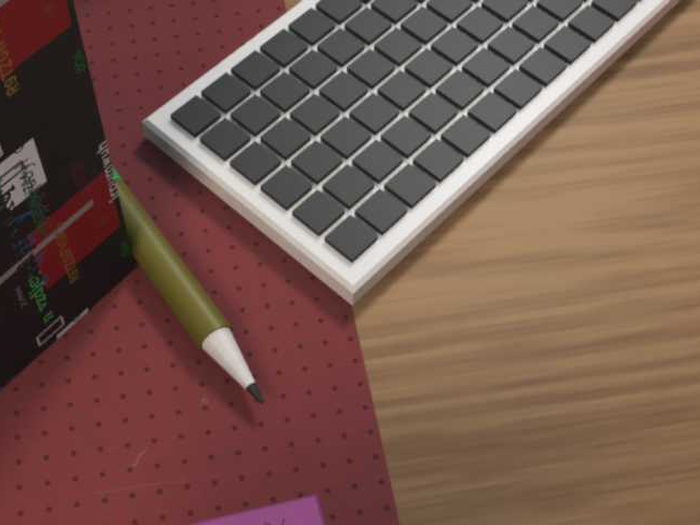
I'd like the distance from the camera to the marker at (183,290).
462 millimeters.
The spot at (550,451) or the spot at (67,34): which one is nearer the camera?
The spot at (67,34).
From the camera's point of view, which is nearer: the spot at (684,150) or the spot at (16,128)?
The spot at (16,128).
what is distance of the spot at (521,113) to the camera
520 millimeters.
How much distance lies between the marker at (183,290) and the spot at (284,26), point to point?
153 millimeters.
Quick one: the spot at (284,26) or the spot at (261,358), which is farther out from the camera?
The spot at (284,26).
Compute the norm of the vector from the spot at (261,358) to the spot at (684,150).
222 millimeters.
